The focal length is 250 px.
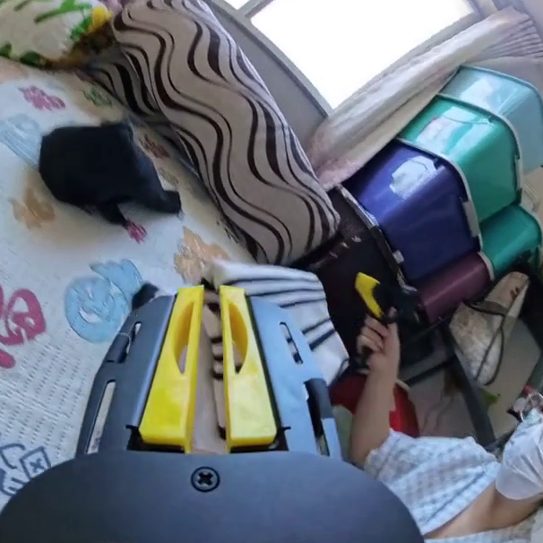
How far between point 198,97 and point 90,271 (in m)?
0.61

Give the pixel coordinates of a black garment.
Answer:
(100,169)

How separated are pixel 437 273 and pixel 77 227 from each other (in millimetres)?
1220

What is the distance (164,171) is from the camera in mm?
646

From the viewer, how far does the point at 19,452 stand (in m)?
0.10

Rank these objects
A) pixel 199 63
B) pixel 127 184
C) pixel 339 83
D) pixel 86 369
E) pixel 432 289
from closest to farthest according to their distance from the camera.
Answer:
pixel 86 369
pixel 127 184
pixel 199 63
pixel 432 289
pixel 339 83

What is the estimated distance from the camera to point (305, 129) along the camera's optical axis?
3.919 ft

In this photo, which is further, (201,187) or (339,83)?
(339,83)

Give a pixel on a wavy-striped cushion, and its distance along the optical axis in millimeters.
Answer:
(218, 130), 651 millimeters

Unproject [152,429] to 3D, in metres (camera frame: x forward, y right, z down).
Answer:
(0.054, -0.030, 0.043)

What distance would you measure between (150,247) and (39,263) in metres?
0.21

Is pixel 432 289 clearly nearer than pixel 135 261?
No

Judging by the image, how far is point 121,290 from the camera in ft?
1.01

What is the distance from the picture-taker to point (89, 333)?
9.14 inches

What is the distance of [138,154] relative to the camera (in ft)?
1.04

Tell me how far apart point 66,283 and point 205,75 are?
712mm

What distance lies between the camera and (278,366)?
0.266 ft

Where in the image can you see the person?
(496, 488)

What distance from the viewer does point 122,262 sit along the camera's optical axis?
33.7 cm

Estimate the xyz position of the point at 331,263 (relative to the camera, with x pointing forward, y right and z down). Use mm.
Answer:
(859, 207, -26)
